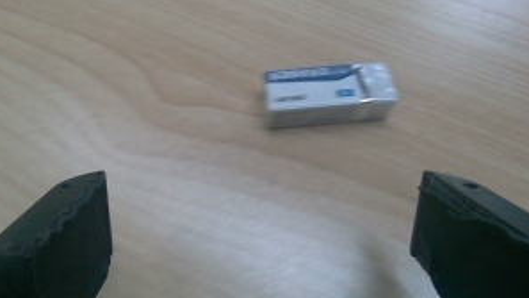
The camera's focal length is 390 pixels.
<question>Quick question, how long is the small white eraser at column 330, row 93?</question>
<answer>It measures roughly 1.7 in.</answer>
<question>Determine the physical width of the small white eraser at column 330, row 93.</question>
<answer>Just about 0.7 in.</answer>
